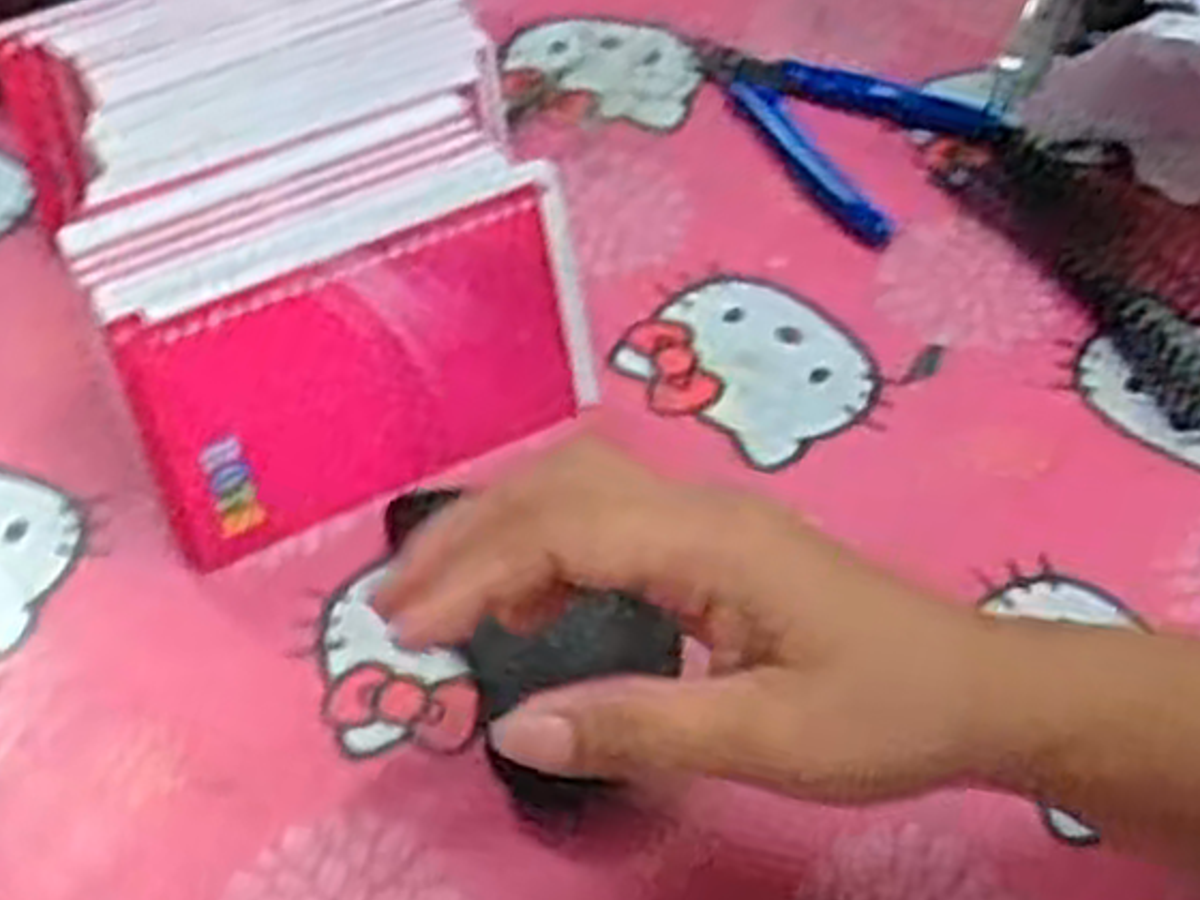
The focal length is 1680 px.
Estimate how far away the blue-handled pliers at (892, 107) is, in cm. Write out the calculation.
Edge pixels: (708, 48), (882, 249)
True span across the line of sight ≈ 10.1 cm
Span in pixels = sqrt((882 - 708)^2 + (249 - 48)^2) = 266 px
Depth = focal length * true span / span in pixels = 1680 * 10.1 / 266 = 63.8 cm
